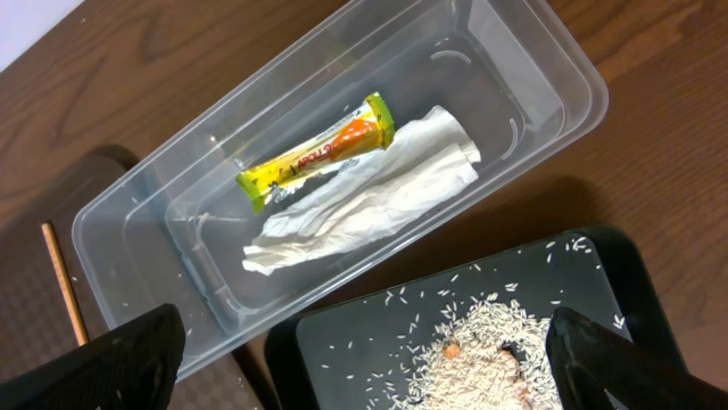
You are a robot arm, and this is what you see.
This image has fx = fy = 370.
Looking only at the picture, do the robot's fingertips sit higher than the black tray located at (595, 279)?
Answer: no
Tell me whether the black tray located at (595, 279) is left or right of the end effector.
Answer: right
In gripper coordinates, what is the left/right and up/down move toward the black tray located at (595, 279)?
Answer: right 6.7 inches, down 3.6 inches
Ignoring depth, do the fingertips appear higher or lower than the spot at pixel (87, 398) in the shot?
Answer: higher
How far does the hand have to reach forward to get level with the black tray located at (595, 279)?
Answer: 5.9 inches
